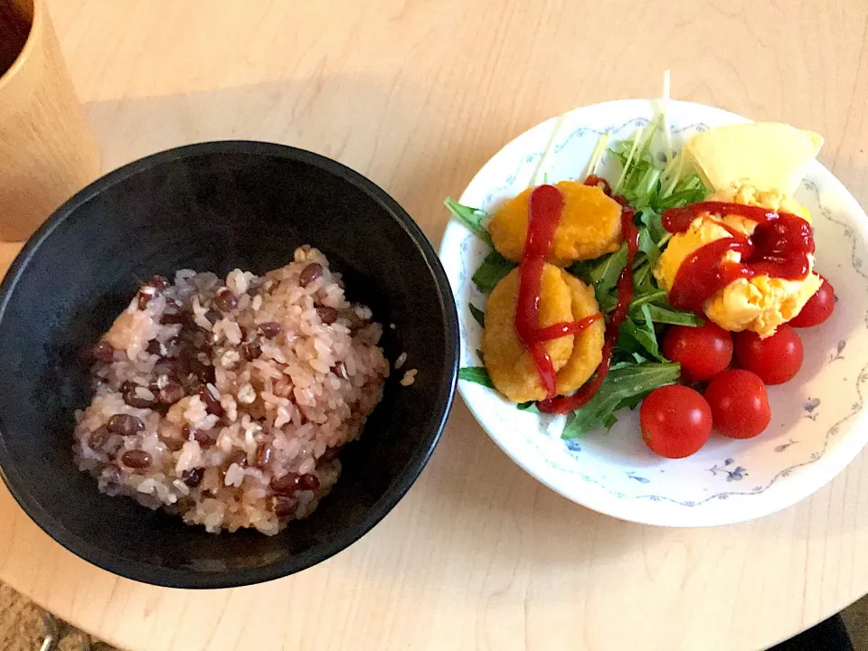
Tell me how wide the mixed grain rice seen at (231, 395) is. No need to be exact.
About 12cm.
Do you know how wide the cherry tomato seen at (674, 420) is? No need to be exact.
About 3cm.
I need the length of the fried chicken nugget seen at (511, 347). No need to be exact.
About 5cm.
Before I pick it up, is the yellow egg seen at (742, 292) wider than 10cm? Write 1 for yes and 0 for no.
0
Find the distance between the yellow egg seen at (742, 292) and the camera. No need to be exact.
About 41cm.
